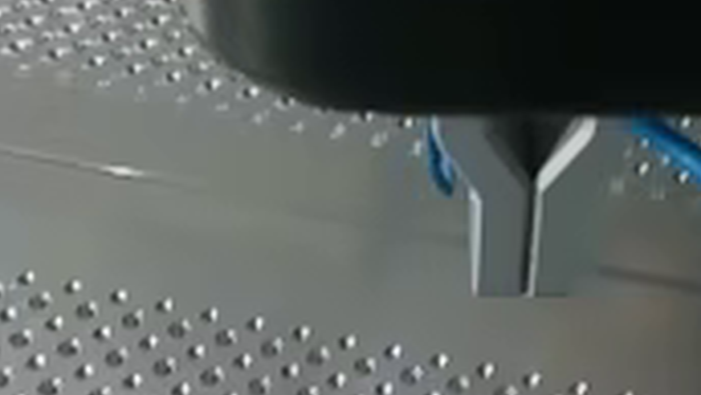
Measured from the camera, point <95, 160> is 590 mm away.
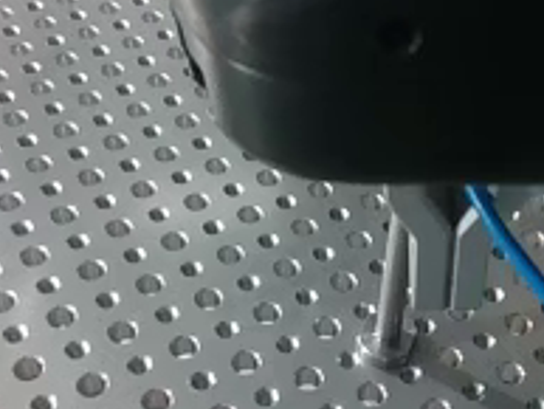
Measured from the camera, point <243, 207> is 311 mm away.
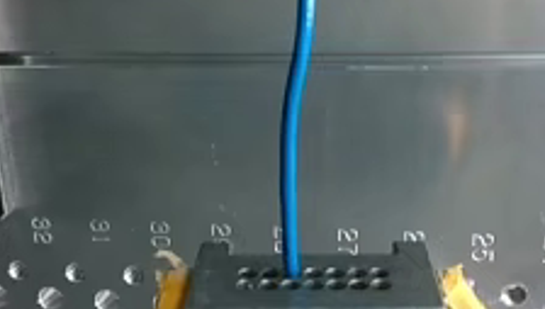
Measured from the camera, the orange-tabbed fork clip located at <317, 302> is 112 mm away.
